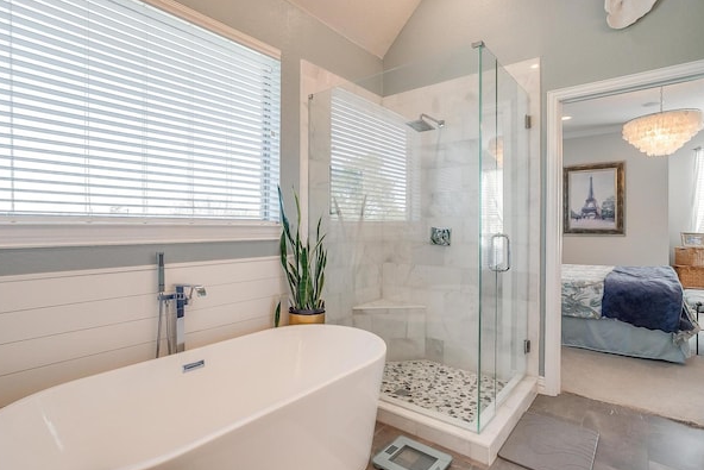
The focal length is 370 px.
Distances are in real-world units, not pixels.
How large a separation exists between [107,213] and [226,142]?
30.7 inches

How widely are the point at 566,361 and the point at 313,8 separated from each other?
139 inches

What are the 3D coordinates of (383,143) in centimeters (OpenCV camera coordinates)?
(25, -75, 301)

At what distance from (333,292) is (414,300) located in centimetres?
68

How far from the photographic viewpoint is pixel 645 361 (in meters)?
3.26

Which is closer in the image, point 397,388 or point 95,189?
point 95,189

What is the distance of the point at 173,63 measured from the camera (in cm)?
195

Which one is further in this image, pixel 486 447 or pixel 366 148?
pixel 366 148

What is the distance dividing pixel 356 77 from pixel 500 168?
1505mm

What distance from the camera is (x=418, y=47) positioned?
3202 mm

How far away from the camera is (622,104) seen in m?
4.52

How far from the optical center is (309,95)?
2662 mm

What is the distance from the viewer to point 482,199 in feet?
7.34

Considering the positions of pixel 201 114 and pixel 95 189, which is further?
pixel 201 114

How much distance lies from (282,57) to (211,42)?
0.51 meters

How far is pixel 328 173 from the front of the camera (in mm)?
2781

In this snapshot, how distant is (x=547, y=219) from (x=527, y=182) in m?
0.30

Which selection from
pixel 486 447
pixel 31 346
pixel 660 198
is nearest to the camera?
pixel 31 346

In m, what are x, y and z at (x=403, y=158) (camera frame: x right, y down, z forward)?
(0.42, -0.62, 3.01)

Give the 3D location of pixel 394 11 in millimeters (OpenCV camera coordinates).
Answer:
(352, -1873, 3088)

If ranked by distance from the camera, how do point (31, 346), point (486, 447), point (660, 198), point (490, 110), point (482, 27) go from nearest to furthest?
point (31, 346) < point (486, 447) < point (490, 110) < point (482, 27) < point (660, 198)

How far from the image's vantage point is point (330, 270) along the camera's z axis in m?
2.76

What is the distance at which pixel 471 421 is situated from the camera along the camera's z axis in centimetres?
202
